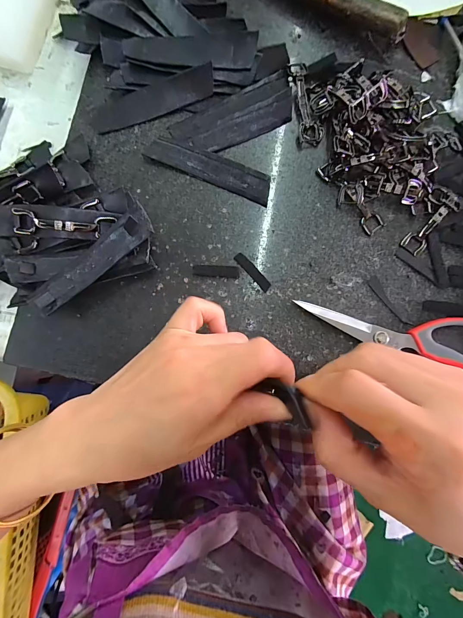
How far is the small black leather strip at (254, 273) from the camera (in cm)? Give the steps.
Opposite edges: (236, 254), (269, 289)
Actual span ≈ 4.2 cm
Span in the image = √((269 - 236)² + (289 - 254)²) = 48 px
Focal length ≈ 300 px
Depth = focal length × actual span / span in the image = 300 × 4.2 / 48 = 26.2 cm
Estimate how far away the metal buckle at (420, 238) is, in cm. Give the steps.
Opposite edges: (405, 250), (448, 208)
Actual span ≈ 5.2 cm
Span in the image = √((448 - 405)² + (250 - 208)²) = 60 px
Depth = focal length × actual span / span in the image = 300 × 5.2 / 60 = 26.0 cm
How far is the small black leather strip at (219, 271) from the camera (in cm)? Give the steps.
Opposite edges: (192, 269), (240, 273)
Actual span ≈ 4.1 cm
Span in the image = √((240 - 192)² + (273 - 269)²) = 48 px
Depth = focal length × actual span / span in the image = 300 × 4.1 / 48 = 25.6 cm
